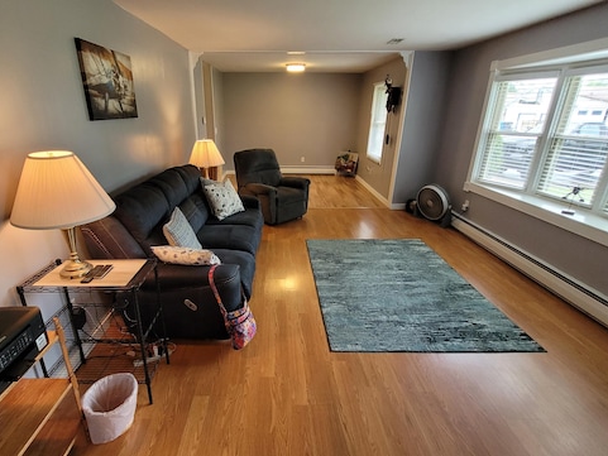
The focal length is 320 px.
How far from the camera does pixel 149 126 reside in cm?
290

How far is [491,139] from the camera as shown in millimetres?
4006

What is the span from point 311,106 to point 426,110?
325 cm

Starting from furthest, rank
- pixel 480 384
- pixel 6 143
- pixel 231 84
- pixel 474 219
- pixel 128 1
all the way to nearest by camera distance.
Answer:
pixel 231 84 > pixel 474 219 > pixel 128 1 > pixel 480 384 > pixel 6 143

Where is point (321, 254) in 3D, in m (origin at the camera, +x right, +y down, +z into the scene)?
(0.17, 0.28, 3.48)

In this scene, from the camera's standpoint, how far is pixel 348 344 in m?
2.15

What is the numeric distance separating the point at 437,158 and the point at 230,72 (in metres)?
4.72

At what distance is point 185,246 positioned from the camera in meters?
2.13

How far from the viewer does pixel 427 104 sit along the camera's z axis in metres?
4.76

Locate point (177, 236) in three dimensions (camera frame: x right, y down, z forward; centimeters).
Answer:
(-86, 6, 212)

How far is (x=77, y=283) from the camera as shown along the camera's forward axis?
1381 mm

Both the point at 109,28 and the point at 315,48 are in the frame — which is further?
the point at 315,48

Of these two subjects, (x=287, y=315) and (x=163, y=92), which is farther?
(x=163, y=92)

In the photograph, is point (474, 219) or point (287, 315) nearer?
point (287, 315)

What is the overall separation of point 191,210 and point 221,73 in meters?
5.27

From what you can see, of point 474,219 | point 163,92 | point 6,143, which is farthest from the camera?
point 474,219

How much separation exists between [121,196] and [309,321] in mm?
1555

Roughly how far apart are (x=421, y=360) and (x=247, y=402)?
3.59 feet

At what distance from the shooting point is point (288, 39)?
3.70 m

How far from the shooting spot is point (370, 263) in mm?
3328

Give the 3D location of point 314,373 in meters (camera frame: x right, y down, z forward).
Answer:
(0.05, 0.85, 1.91)

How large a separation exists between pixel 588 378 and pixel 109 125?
3.40 meters

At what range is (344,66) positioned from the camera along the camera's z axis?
6137 millimetres
